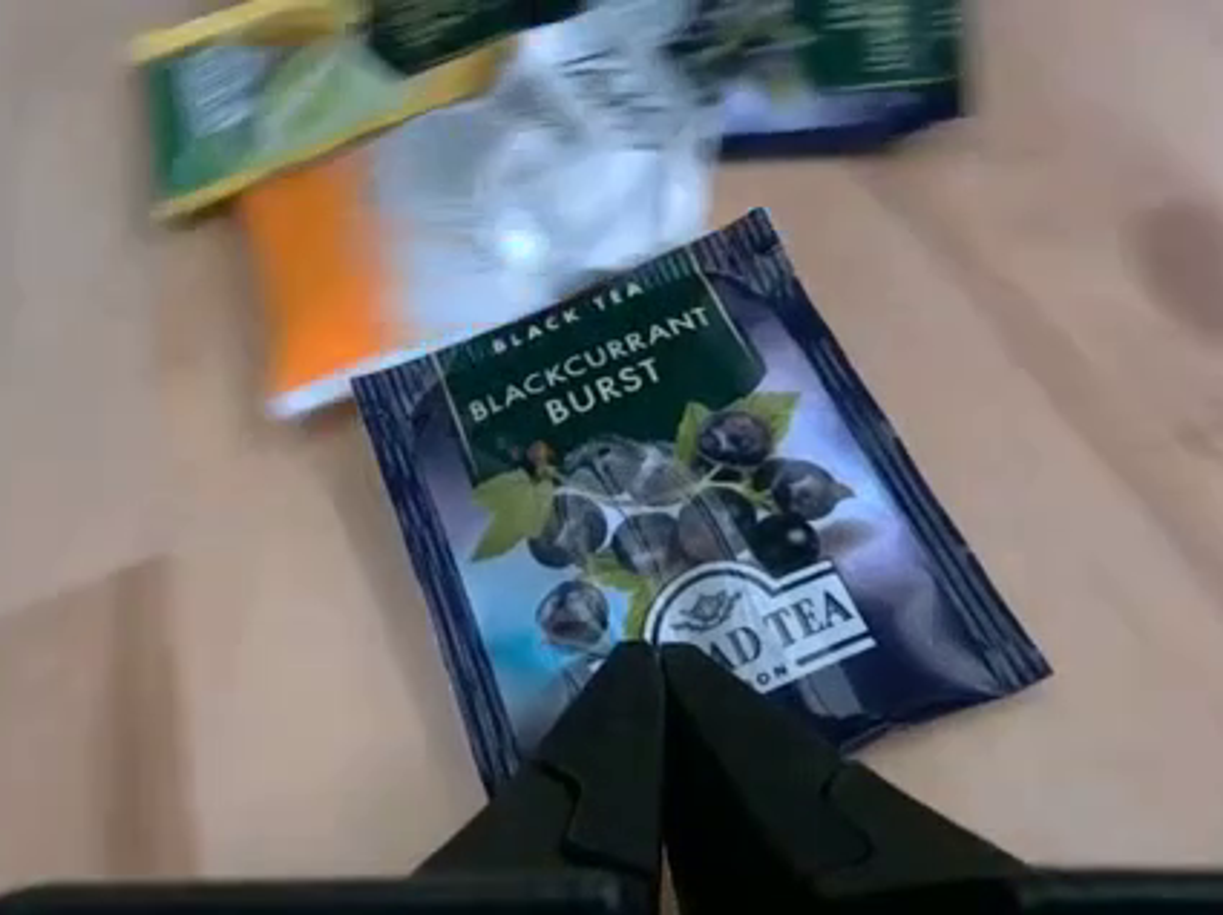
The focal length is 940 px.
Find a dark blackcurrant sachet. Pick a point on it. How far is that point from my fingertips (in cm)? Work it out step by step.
Where the fingertips would meet: pixel (671, 680), depth ≈ 10.9 cm
Dark blackcurrant sachet: pixel (657, 487), depth ≈ 11.2 cm
Forward = object depth - fingertip depth = 11.2 - 10.9 = 0.3 cm
Right of the fingertips ≈ -0.1 cm
Down from the fingertips ≈ -2.2 cm
Distance = √(forward² + right² + down²) = √(0.3² + (-0.1)² + (-2.2)²) = 2.2 cm
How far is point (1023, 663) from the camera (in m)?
0.099
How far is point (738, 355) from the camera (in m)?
0.121
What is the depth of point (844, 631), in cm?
10.1
